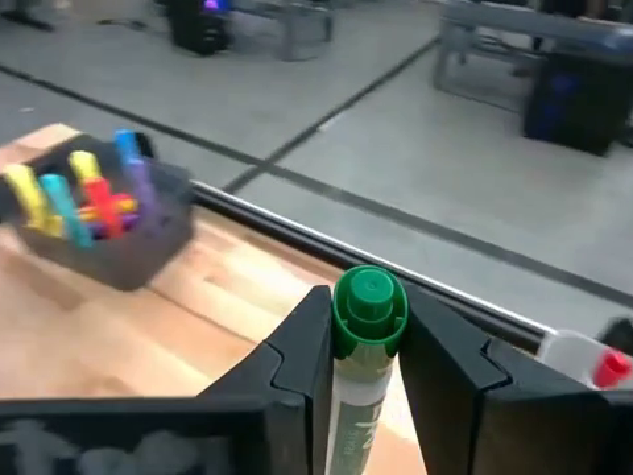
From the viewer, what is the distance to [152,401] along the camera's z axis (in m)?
0.036

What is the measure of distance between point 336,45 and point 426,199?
2.115m

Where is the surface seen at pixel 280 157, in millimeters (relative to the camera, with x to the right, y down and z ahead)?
(-188, -421, 2264)

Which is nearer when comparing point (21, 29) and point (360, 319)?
point (360, 319)

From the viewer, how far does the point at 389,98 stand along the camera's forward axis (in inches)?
110.05

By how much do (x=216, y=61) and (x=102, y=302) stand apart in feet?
10.484

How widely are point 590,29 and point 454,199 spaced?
1.223 m

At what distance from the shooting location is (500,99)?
278.1 cm

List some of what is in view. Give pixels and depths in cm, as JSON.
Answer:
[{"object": "dark bin", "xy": [124, 247], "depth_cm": 42.9}]

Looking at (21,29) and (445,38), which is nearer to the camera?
(445,38)

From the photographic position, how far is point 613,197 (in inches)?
78.90

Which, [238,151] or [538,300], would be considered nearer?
[538,300]

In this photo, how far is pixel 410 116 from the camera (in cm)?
260.7

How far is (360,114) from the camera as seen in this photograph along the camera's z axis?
103.89 inches

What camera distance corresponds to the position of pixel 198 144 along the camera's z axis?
2373mm

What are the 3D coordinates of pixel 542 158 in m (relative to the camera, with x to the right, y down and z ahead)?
(1.221, -0.424, 2.254)

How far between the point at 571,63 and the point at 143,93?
255.1cm

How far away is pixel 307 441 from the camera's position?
0.060 m
